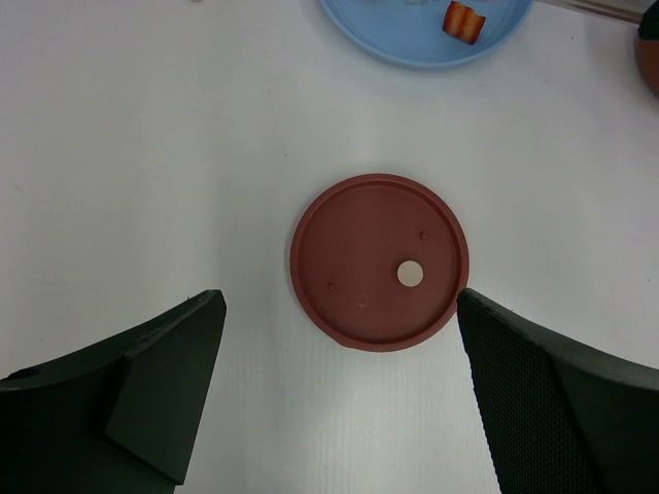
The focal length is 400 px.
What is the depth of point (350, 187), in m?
0.335
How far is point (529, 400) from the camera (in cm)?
9.2
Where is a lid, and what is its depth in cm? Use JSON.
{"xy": [381, 257], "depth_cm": 33.3}
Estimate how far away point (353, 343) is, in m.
0.315
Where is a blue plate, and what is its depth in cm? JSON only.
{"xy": [402, 31], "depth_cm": 35.7}
